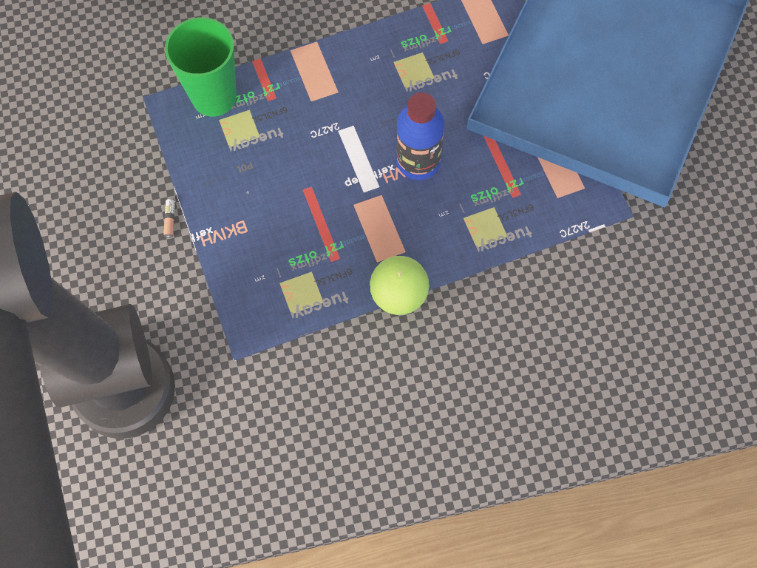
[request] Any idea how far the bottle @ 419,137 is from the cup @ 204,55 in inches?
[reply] I get 11.2 inches.
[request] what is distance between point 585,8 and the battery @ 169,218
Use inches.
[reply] Straight line: 22.3 inches.
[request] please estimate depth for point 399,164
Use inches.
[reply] About 48.4 inches from the camera.
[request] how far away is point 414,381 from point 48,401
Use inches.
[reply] ~15.5 inches
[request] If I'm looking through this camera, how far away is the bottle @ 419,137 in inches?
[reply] It's 45.3 inches away.
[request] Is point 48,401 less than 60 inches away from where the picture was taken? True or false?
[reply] true
